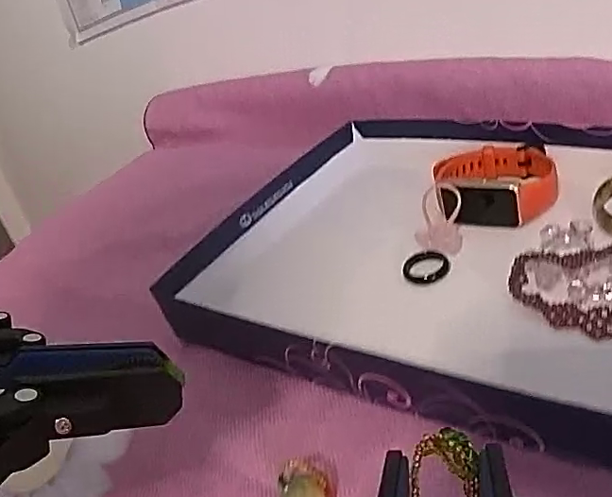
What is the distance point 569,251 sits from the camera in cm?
23.8

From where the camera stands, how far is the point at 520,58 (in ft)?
1.215

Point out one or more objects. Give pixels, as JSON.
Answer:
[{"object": "green stone", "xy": [446, 475]}, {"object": "green ring", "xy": [306, 486]}]

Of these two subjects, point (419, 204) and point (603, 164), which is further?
point (419, 204)

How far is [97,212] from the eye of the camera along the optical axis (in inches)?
20.40

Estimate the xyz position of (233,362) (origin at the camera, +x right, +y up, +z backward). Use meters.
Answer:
(-0.035, -0.052, -0.267)

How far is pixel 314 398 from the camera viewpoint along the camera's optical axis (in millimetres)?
229

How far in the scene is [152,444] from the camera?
0.240 meters

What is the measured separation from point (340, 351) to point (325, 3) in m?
0.355

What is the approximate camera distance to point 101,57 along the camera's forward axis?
0.740 meters

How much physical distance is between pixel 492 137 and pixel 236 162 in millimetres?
241

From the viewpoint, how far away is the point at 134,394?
0.547 feet

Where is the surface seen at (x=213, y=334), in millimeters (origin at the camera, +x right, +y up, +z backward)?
(-43, -38, -265)

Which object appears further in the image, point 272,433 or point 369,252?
point 369,252

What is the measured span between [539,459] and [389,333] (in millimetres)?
92

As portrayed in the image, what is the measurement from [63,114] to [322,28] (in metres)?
0.615

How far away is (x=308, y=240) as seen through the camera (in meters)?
0.331

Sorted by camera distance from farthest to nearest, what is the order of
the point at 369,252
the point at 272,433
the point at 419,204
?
the point at 419,204 → the point at 369,252 → the point at 272,433
